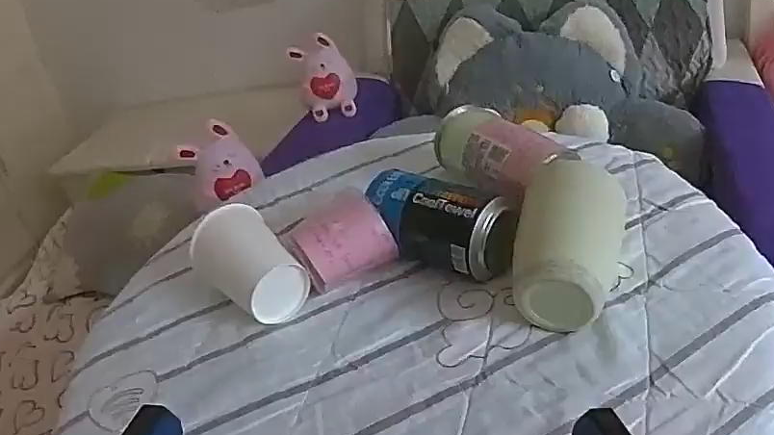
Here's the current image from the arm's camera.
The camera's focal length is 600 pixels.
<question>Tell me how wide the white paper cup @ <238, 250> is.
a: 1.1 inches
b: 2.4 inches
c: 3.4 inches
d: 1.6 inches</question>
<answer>b: 2.4 inches</answer>
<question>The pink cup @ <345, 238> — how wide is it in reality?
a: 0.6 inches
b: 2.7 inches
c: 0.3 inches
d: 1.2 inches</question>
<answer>b: 2.7 inches</answer>
